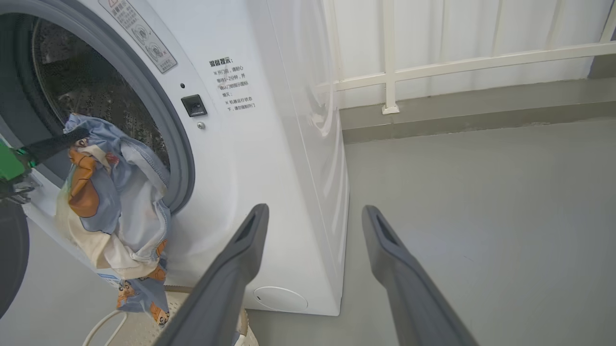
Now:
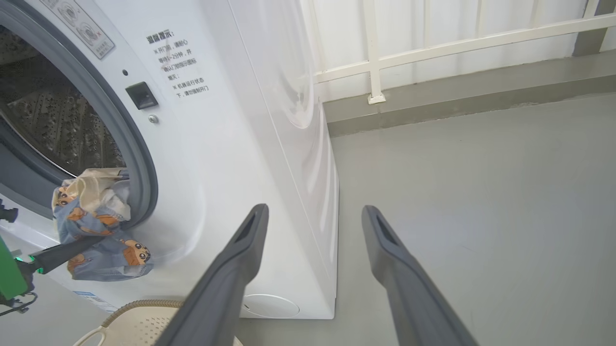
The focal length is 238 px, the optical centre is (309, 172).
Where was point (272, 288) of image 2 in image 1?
[283, 282]
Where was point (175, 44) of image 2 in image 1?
[232, 69]
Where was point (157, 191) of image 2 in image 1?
[193, 185]
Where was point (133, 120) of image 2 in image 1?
[182, 125]
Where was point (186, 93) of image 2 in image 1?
[235, 108]
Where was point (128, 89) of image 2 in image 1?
[183, 99]
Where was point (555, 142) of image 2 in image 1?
[563, 163]
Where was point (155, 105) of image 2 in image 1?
[204, 114]
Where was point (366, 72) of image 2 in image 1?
[382, 84]
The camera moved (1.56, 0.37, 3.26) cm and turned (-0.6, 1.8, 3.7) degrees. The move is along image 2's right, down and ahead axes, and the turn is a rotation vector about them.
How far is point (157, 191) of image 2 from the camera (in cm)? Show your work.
Match in image 1: (193, 185)
Lens distortion: small
With the camera's turn undone = (193, 185) rotated by (0.6, -1.8, -3.7) degrees = (185, 191)
Disparity in x = 185 - 157 = 28 px
Pixels from centre = 185 - 309 = -124 px
Depth = (focal length × move right - pixels from centre × move ahead) / disparity = (238 × 1.56 - (-124) × 3.26) / 28 = (371.28 - (-404.24)) / 28 = 775.52 / 28 = 27.7 cm
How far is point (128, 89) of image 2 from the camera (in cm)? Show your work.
Match in image 1: (183, 99)
Lens distortion: too large to triangulate
Depth ≈ 19.0 cm
